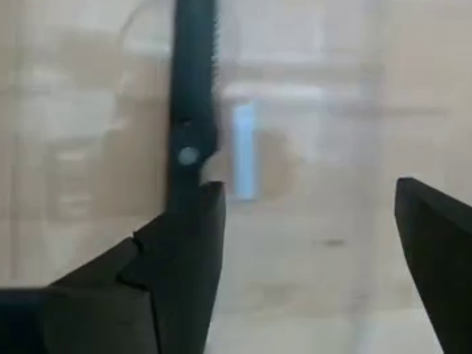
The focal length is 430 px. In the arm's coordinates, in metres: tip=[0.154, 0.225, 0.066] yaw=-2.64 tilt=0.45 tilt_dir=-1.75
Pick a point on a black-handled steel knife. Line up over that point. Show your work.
Black-handled steel knife: pixel (193, 35)
Where the gripper would land: (243, 165)
Error right in the picture ≈ -0.021 m
Error up in the picture ≈ 0.051 m
Picture right, in the arm's axes = (cos(yaw), sin(yaw)) = (cos(-2.64), sin(-2.64)) = (-0.877, -0.481)
Picture up, in the arm's axes = (-sin(yaw), cos(yaw)) = (0.481, -0.877)
Move = error right × picture right + error up × picture up = -0.021 × (-0.877, -0.481) + 0.051 × (0.481, -0.877) = (0.043, -0.035) m
Goal = tip + move = (0.154, 0.225) + (0.043, -0.035) = (0.197, 0.190) m
Length of the move = √(0.043² + (-0.035)²) = 0.055 m
Already lined up (within 0.02 m)? 0.055 ≥ 0.02, so no
